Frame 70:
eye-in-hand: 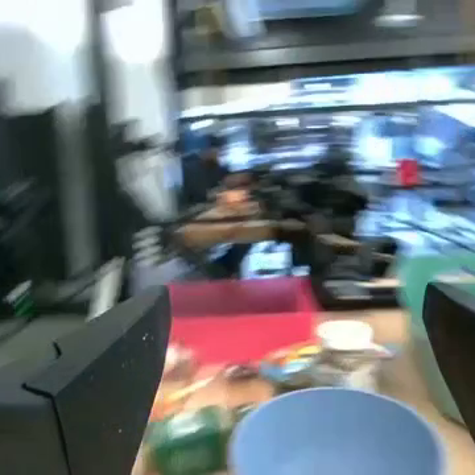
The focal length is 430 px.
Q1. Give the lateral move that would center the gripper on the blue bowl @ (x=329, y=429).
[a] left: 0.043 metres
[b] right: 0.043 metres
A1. [b]

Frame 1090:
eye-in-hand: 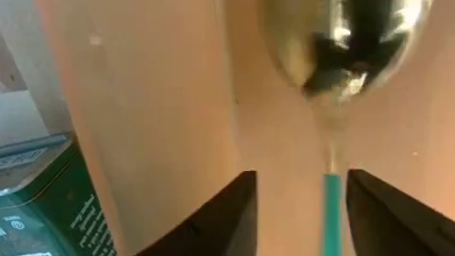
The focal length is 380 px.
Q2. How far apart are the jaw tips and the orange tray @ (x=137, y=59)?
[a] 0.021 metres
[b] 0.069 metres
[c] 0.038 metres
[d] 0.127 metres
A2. [b]

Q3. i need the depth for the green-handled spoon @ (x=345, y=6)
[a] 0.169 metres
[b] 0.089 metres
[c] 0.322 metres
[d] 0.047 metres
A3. [b]

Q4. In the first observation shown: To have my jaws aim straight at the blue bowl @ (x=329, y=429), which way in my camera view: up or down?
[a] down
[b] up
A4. [a]

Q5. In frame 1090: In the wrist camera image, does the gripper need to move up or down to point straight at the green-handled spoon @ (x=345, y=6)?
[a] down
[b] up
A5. [b]

